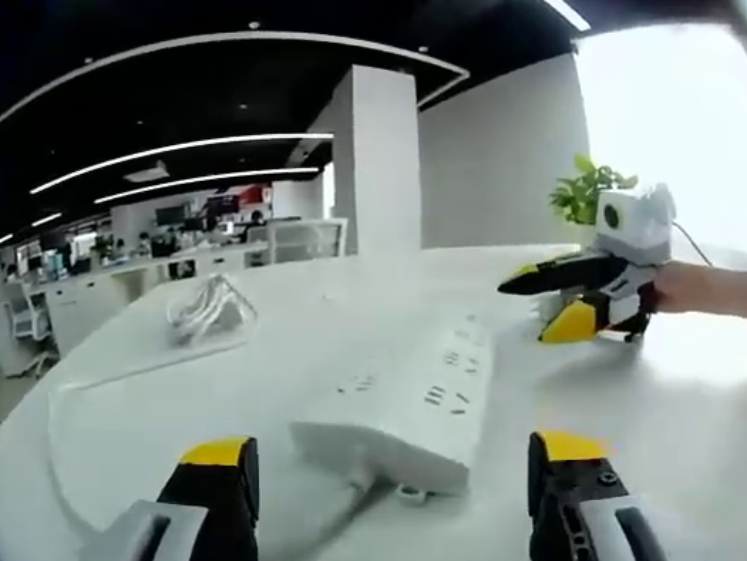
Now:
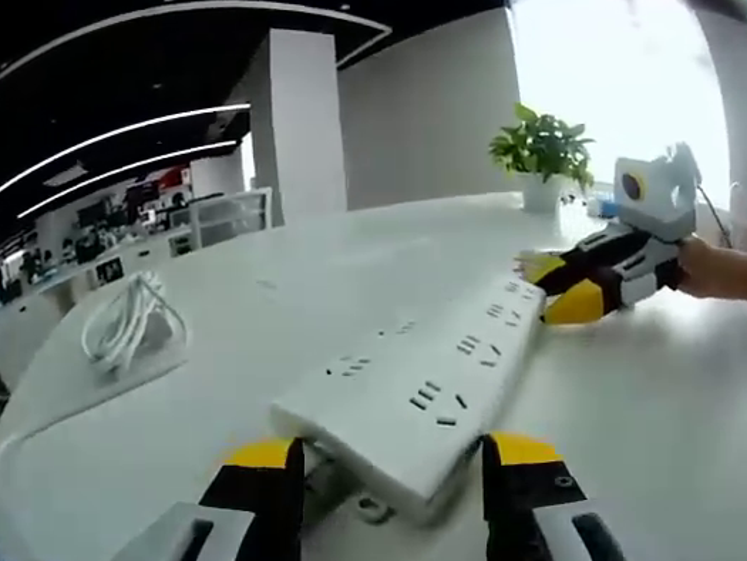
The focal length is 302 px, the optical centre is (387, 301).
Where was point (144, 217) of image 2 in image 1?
[222, 227]
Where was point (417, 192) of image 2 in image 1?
[489, 238]
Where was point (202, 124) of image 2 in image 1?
[286, 148]
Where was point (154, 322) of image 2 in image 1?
[228, 310]
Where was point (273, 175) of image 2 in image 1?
[351, 207]
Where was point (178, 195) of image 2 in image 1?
[257, 213]
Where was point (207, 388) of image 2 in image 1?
[263, 358]
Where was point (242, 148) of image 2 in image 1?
[324, 177]
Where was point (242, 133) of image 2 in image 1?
[325, 161]
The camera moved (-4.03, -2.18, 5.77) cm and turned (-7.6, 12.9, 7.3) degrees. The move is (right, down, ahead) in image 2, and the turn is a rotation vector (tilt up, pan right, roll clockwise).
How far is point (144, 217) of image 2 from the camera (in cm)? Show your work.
Same point in image 1: (222, 227)
Lens distortion: too large to triangulate
Depth ≈ 335.2 cm
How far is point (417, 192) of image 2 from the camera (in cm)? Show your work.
Same point in image 1: (489, 238)
Lens distortion: small
With the camera's turn undone = (489, 238) rotated by (7.6, -12.9, -7.3) degrees = (409, 190)
Disparity in x = 409 − 417 = -8 px, too small to triangulate
Depth ≈ 297.2 cm
